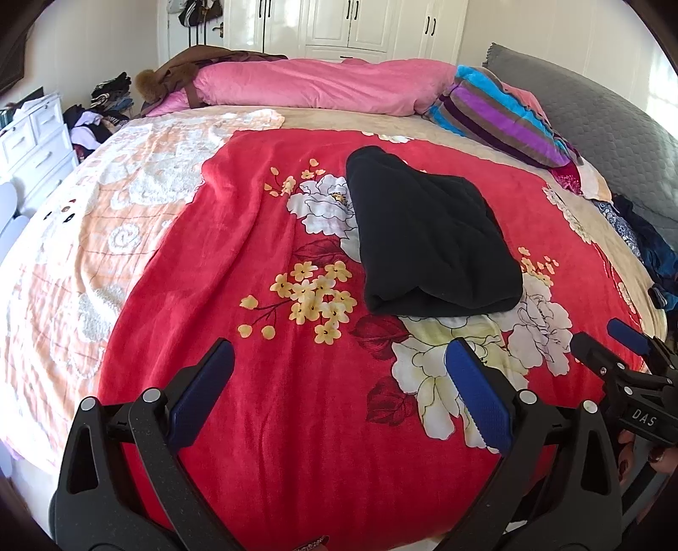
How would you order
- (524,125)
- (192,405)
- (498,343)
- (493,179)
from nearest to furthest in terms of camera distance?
(192,405) → (498,343) → (493,179) → (524,125)

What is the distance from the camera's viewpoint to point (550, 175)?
695mm

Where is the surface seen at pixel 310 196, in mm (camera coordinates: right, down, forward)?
(-40, -107, 370)

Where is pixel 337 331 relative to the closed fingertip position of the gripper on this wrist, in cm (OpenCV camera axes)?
(0.0, 2.0, 9.9)

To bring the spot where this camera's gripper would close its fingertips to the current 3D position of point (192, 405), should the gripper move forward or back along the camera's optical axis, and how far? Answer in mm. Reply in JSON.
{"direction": "back", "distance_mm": 61}

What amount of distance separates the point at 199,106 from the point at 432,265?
1.025m

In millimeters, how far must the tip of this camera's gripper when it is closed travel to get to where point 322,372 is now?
87

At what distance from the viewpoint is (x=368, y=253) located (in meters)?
0.234

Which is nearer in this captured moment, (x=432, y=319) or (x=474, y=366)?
(x=474, y=366)

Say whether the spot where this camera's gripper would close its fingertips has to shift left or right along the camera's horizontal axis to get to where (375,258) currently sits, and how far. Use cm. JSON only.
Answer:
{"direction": "right", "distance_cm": 3.3}

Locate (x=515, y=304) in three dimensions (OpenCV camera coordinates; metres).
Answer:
(0.205, 0.040, 0.250)

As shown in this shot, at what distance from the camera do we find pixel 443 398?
18.9cm

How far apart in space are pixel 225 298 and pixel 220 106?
2.822ft

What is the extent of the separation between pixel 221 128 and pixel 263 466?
0.703 meters

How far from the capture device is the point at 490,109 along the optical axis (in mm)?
595

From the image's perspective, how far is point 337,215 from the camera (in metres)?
0.344

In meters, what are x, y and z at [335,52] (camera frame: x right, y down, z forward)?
(-0.026, -2.064, 1.835)

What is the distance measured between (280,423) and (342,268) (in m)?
0.172

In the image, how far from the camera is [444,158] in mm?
502

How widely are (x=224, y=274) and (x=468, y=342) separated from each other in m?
0.252

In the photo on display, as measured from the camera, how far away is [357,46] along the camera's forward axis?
1801mm

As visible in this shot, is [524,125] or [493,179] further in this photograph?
[524,125]

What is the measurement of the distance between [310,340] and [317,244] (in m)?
0.125

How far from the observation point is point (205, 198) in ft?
1.110

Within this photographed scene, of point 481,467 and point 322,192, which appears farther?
point 322,192

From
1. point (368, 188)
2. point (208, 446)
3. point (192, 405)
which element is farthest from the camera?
point (368, 188)

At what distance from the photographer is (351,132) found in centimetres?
53.7
